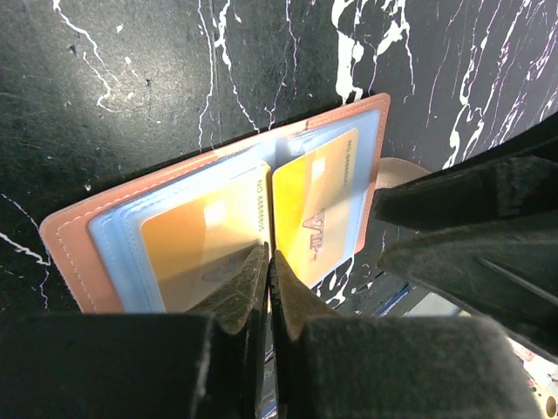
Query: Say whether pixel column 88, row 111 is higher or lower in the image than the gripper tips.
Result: Higher
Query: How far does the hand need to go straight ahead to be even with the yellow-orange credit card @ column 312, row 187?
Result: 0.027 meters
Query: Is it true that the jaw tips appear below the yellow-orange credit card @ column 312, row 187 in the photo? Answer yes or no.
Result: Yes
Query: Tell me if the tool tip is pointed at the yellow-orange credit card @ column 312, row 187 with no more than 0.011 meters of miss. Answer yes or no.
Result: No
